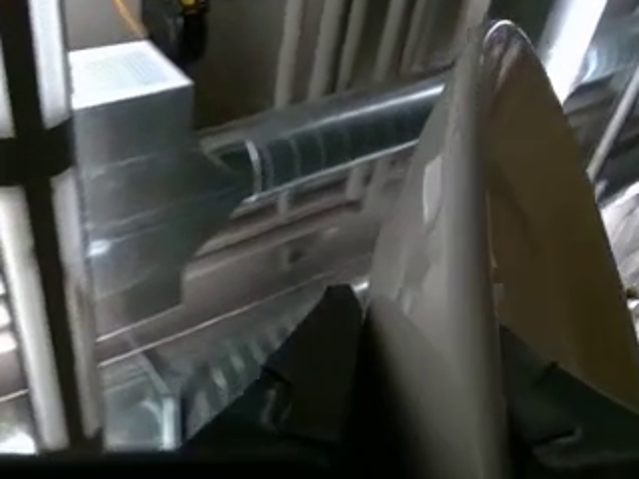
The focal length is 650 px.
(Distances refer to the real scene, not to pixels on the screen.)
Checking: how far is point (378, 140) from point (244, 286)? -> 104 cm
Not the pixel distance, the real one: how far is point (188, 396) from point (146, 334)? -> 34 cm
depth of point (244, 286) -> 333 cm
